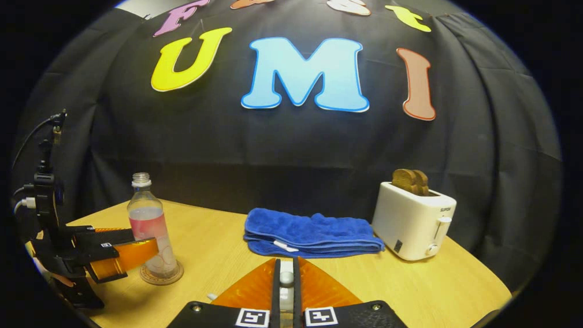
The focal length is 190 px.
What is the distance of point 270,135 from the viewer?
1.787 feet

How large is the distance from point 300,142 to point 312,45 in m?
0.394

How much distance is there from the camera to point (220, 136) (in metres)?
0.554

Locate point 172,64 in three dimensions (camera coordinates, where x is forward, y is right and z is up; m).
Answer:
(0.502, -0.446, 0.455)

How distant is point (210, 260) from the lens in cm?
30.5

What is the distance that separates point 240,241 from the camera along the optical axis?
409 mm

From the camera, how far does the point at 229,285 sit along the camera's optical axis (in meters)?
0.237

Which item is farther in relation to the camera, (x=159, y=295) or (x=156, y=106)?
(x=156, y=106)

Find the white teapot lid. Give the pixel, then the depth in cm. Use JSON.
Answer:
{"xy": [286, 285], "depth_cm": 9.5}

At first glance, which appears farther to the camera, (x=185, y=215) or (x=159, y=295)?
(x=185, y=215)

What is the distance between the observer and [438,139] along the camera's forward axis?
1.666ft

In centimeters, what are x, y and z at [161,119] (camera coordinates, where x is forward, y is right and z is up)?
(55.2, -47.9, 20.2)

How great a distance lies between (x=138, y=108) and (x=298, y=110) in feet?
2.140

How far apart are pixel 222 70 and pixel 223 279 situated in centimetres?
66.9

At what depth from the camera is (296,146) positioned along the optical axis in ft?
1.784

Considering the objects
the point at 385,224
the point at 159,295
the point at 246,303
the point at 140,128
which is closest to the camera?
the point at 246,303

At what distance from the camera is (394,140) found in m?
0.522

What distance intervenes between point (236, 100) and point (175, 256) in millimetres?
519
